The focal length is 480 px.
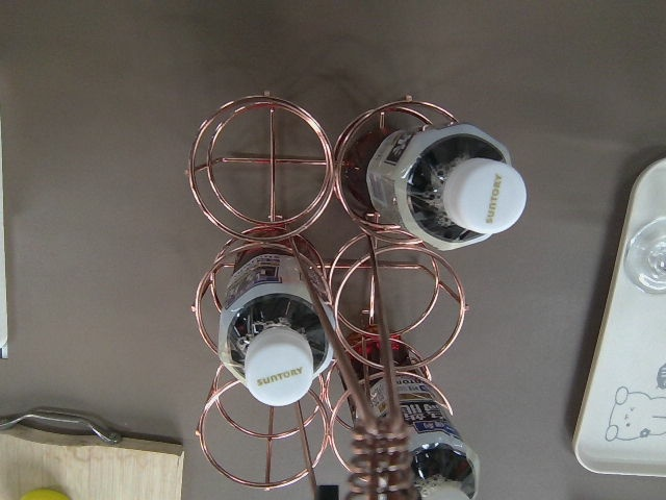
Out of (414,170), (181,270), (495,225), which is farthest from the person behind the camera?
(181,270)

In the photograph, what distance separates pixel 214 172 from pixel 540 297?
1.003 ft

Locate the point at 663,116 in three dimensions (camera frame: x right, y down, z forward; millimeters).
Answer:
(271, -112, 395)

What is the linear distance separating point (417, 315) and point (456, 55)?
0.722ft

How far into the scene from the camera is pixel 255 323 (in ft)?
0.797

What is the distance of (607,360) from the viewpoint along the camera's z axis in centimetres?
45.0

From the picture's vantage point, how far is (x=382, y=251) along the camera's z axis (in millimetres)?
416

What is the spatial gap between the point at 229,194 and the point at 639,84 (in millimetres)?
346

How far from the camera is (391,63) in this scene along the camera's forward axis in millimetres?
382

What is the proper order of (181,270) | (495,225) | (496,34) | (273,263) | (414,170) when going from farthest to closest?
1. (181,270)
2. (496,34)
3. (273,263)
4. (414,170)
5. (495,225)

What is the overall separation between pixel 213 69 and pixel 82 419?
342 mm

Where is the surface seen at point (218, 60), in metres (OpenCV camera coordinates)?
(-0.091, -0.151, 0.380)

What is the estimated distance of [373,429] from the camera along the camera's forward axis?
14.3 centimetres

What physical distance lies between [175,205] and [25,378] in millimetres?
223

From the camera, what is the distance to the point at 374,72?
1.259 ft

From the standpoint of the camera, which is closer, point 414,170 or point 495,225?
point 495,225

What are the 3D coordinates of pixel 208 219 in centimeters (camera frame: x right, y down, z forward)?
(-10.6, -2.9, 41.2)

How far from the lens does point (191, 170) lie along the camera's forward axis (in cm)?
38.4

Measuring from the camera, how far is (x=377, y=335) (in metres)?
0.424

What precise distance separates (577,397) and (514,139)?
254 millimetres

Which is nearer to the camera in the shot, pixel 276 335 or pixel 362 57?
pixel 276 335

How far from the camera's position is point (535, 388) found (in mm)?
458

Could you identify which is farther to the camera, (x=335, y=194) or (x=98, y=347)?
(x=98, y=347)
